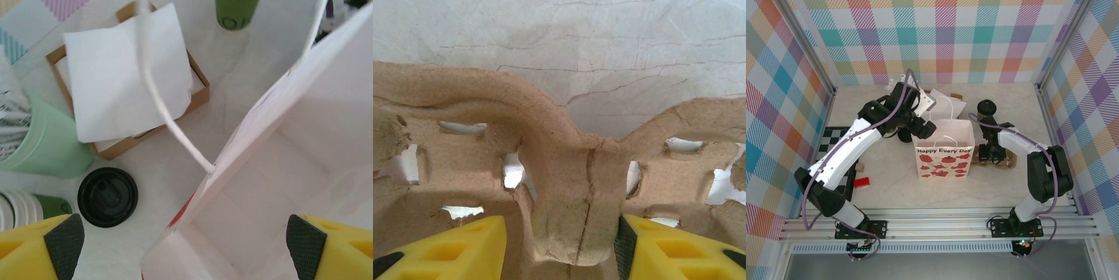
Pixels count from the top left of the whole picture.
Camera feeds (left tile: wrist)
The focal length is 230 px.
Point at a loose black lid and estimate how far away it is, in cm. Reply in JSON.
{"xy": [107, 196], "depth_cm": 36.1}
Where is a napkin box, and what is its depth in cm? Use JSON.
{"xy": [125, 75], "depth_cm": 38.2}
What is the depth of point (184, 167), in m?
0.38
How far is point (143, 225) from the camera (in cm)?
36.4
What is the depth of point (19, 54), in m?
0.46
